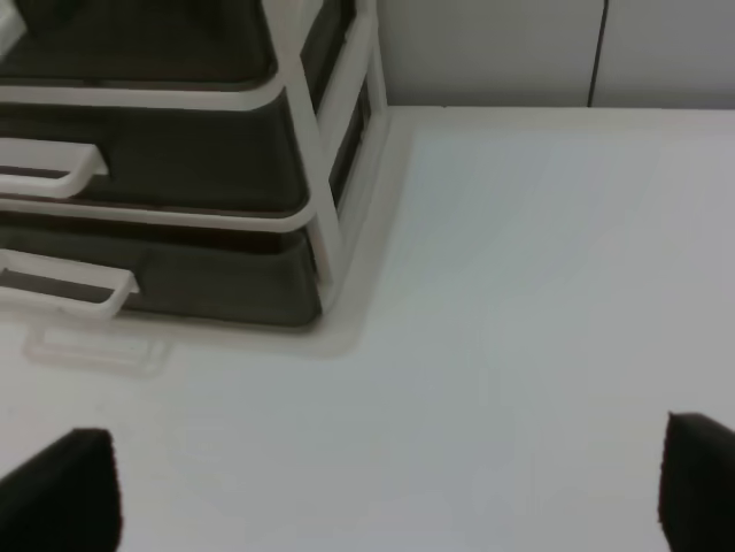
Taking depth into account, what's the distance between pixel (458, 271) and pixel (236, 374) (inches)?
6.9
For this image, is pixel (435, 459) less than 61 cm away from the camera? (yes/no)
Yes.
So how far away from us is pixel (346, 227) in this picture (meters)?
0.526
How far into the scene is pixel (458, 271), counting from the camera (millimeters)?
512
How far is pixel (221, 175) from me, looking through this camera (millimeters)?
399
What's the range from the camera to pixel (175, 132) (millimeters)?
378
